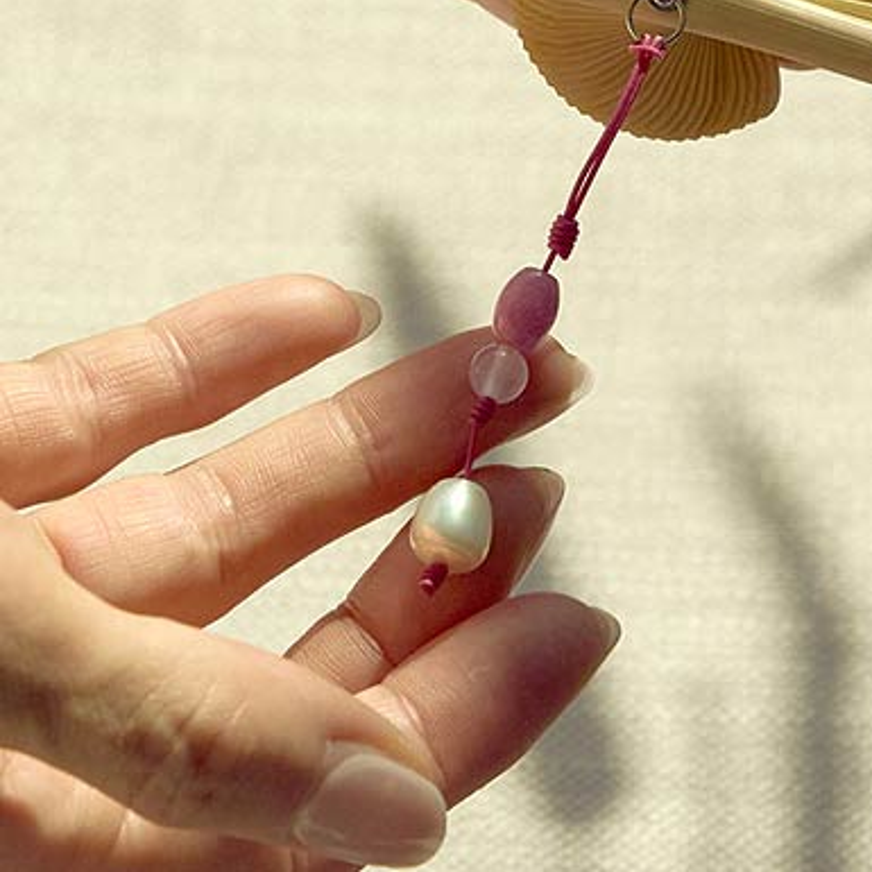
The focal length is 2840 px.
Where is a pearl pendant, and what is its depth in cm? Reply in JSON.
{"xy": [454, 526], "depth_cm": 34.9}
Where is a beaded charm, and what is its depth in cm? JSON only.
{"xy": [528, 325], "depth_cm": 36.5}
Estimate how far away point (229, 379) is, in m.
0.410
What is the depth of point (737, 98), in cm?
38.3
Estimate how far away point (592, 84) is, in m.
0.381
